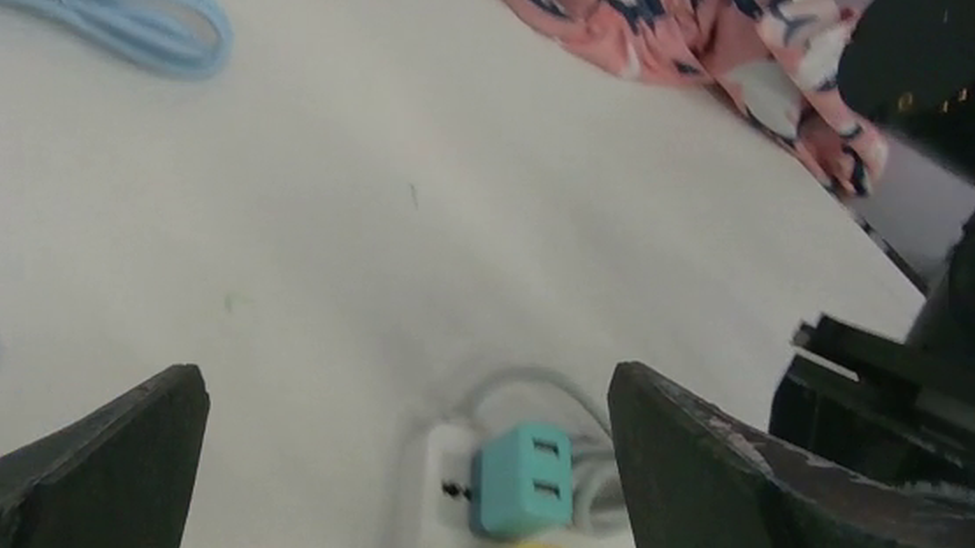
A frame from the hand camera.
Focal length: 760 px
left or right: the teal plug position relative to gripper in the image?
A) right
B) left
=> A)
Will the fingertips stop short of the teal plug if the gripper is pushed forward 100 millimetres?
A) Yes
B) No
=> B)
